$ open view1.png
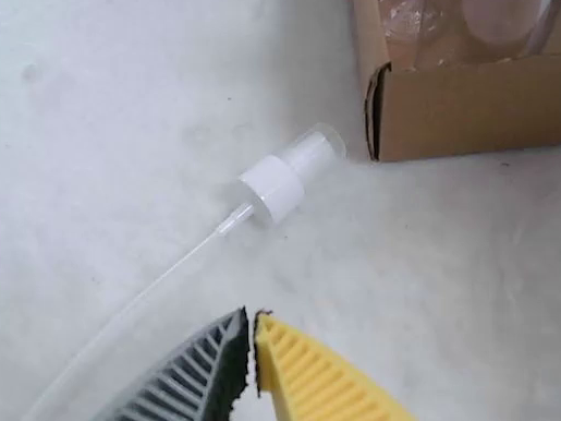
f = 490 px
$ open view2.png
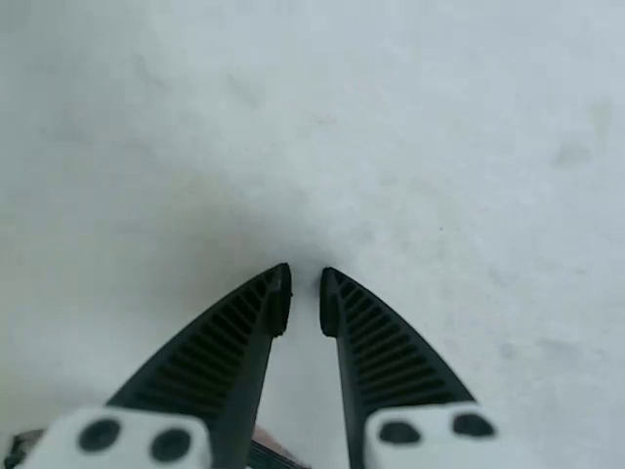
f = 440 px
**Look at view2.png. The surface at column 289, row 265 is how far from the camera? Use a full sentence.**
The surface at column 289, row 265 sits 14.0 centimetres from the camera.

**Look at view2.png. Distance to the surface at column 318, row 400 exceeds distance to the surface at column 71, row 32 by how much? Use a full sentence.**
How much farther the surface at column 318, row 400 is than the surface at column 71, row 32 from the camera: 3.5 centimetres.

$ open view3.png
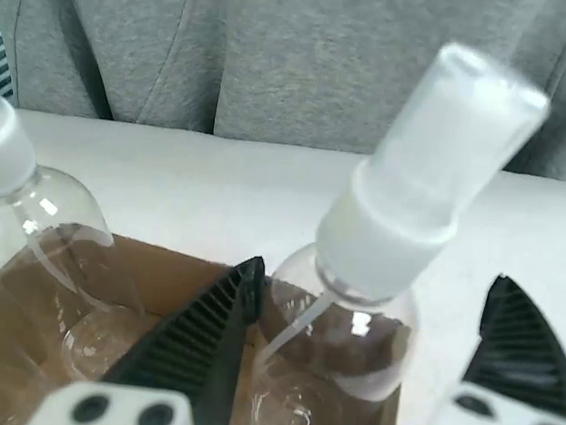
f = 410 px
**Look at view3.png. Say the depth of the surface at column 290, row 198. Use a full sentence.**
The estimated depth of the surface at column 290, row 198 from the camera is 27.6 centimetres.

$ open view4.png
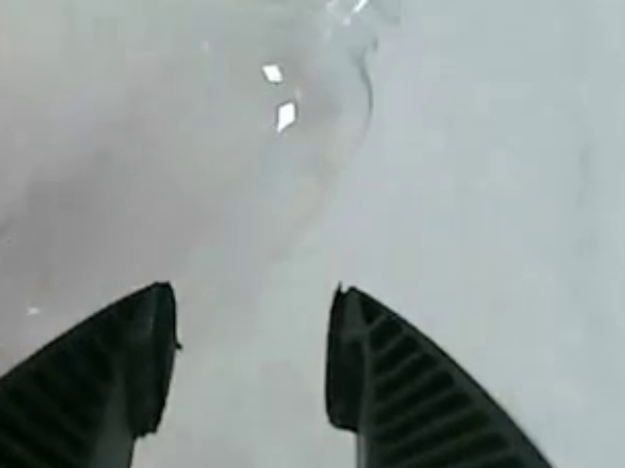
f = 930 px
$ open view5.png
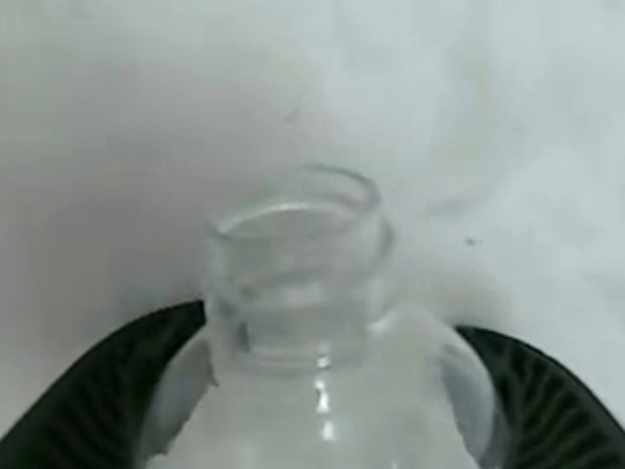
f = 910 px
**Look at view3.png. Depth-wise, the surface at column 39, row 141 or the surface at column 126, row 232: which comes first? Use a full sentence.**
Of the surface at column 126, row 232 and the surface at column 39, row 141, the one nearer the lens is the surface at column 126, row 232.

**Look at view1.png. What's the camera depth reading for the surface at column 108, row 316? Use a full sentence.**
The z-distance from the camera to the surface at column 108, row 316 is 18.3 centimetres.

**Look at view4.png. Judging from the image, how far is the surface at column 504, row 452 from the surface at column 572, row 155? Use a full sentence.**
The distance of the surface at column 504, row 452 from the surface at column 572, row 155 is about 11.8 centimetres.

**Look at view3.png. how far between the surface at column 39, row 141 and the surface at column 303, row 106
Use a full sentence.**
The surface at column 39, row 141 and the surface at column 303, row 106 are 19.9 centimetres apart.

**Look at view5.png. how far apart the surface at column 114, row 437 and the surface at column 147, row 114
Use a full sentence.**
The Euclidean distance from the surface at column 114, row 437 to the surface at column 147, row 114 measures 4.7 centimetres.

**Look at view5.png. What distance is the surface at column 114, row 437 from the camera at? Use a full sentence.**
The distance from the camera to the surface at column 114, row 437 is 10.6 centimetres.

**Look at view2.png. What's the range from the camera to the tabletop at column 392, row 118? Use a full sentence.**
The tabletop at column 392, row 118 sits 12.3 centimetres from the camera.

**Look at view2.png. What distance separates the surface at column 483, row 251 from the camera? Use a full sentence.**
The distance from the camera to the surface at column 483, row 251 is 13.5 centimetres.

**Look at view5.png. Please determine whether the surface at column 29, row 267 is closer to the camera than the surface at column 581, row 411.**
no

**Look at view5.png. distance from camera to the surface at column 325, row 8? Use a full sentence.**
The z-distance from the camera to the surface at column 325, row 8 is 12.3 centimetres.

